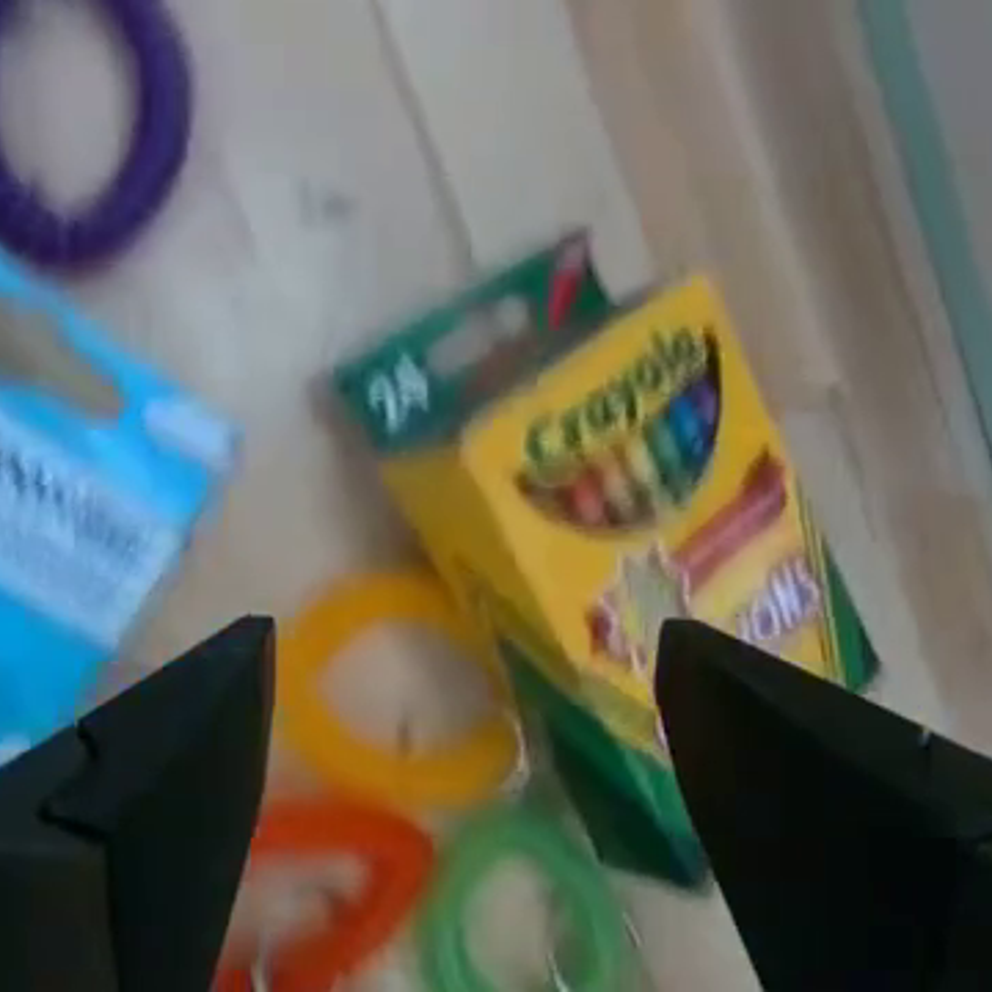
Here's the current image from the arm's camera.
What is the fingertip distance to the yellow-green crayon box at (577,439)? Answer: 5.7 centimetres
